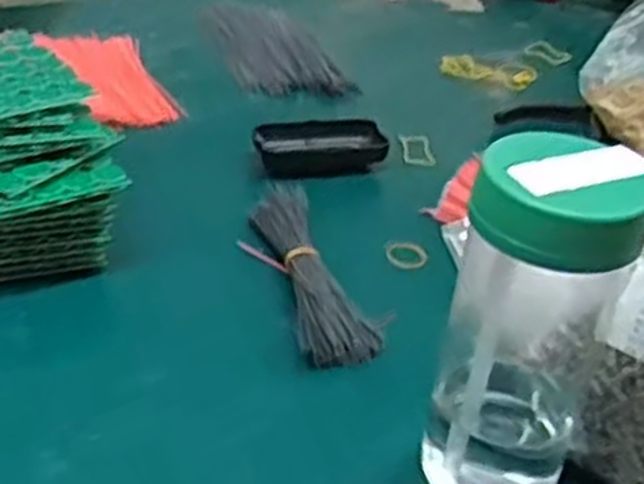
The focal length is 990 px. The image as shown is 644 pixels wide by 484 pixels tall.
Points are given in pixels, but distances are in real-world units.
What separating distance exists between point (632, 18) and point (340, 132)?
14.50 inches

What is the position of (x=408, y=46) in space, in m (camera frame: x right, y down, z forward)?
(0.097, -0.219, 1.149)

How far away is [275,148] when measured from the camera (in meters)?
0.861

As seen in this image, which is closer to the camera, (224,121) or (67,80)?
(67,80)

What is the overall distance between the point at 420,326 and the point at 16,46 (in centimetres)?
36.6

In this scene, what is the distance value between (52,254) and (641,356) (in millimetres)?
395

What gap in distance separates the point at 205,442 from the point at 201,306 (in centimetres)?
12.7

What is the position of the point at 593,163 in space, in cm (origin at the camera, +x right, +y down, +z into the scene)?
(13.3, -3.8, 49.5)

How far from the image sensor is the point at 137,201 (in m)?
0.802

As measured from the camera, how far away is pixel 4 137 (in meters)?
0.661

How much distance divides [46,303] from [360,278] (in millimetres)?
228

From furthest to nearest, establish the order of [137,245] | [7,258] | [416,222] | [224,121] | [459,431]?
1. [224,121]
2. [416,222]
3. [137,245]
4. [7,258]
5. [459,431]

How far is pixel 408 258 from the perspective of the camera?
2.520 ft

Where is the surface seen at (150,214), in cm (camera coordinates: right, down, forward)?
(-13.7, -2.1, 78.9)

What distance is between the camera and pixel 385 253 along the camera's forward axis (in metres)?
0.780

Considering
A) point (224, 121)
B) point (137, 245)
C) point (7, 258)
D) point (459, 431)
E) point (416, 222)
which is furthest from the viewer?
point (224, 121)

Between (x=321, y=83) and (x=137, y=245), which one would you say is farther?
(x=321, y=83)

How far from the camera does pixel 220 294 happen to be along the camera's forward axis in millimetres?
691

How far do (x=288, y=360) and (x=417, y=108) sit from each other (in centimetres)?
49.9

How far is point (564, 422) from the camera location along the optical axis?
1.844 feet

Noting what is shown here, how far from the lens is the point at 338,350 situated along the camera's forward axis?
64.7 centimetres

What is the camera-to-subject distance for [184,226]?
2.532 ft
